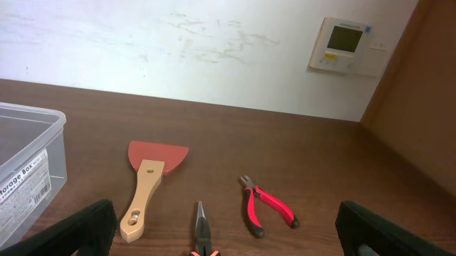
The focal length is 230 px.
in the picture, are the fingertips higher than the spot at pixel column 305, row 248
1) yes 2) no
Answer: 1
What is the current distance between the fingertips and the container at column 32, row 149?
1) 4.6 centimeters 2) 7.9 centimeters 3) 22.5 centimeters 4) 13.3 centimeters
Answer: 3
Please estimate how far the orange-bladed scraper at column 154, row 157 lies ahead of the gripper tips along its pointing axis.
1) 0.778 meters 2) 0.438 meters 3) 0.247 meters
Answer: 3
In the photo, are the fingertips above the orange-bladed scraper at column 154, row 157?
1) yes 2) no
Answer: 2
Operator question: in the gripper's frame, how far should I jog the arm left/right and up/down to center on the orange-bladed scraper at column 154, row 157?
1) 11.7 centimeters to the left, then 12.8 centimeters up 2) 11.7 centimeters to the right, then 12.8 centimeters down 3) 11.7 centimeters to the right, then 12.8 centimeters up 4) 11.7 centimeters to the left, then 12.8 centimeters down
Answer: 4
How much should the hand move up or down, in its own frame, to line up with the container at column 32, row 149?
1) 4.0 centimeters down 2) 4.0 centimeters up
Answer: 1
